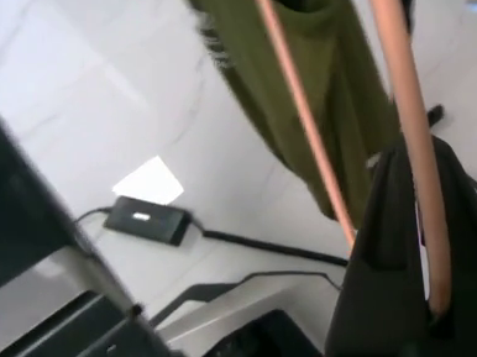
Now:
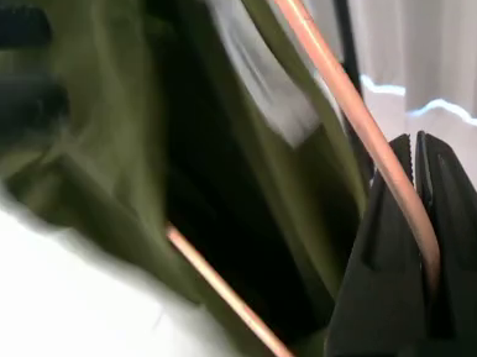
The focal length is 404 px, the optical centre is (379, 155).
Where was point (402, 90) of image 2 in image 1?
out of view
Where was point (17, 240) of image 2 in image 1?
[69, 29]
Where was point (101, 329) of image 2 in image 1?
[131, 127]
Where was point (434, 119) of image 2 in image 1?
out of view
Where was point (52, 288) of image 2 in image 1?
[94, 80]
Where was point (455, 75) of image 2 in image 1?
out of view
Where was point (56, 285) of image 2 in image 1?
[98, 79]
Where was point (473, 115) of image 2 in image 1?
out of view
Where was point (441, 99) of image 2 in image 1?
out of view
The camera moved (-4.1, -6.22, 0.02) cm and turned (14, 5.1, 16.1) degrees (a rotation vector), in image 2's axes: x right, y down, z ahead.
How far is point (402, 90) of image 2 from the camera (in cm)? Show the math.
Match in image 1: out of view, so can't triangulate
Estimated depth ≈ 160.0 cm
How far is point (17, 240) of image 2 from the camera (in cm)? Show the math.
Match in image 1: (69, 29)
Lens distortion: too large to triangulate
Estimated depth ≈ 137.6 cm
